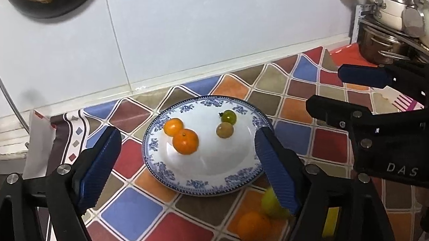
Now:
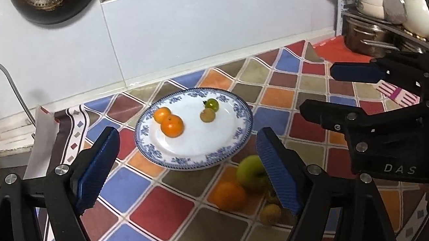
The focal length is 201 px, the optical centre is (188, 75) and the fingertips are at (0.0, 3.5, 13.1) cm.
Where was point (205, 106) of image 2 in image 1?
[222, 119]
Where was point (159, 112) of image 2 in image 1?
[170, 124]
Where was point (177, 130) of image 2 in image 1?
[192, 147]
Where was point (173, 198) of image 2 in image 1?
[189, 227]
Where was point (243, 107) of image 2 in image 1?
[263, 121]
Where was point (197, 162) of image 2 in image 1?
[216, 187]
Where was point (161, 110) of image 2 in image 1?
[172, 122]
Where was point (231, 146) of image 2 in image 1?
[252, 168]
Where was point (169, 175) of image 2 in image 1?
[183, 200]
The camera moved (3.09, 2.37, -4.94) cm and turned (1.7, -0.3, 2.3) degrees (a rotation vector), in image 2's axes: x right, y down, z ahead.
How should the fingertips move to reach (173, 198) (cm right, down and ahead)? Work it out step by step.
In image 1: (189, 227)
Lens distortion: too large to triangulate
Depth by eye ≈ 24.2 cm
Right of the camera ≈ -2.0 cm
Down from the camera ≈ 17.2 cm
From the fingertips = (right, down, depth) - fingertips = (-2.0, 17.2, 24.2) - (0.0, 3.5, 13.1) = (-2.0, 13.7, 11.1) cm
Is that point where the fingertips would close? no
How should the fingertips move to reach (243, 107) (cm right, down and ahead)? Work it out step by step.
In image 1: (263, 121)
Lens distortion: too large to triangulate
Depth by eye ≈ 37.6 cm
Right of the camera ≈ 10.8 cm
Down from the camera ≈ 6.2 cm
From the fingertips = (right, down, depth) - fingertips = (10.8, 6.2, 37.6) - (0.0, 3.5, 13.1) = (10.8, 2.7, 24.5) cm
Is that point where the fingertips would close? no
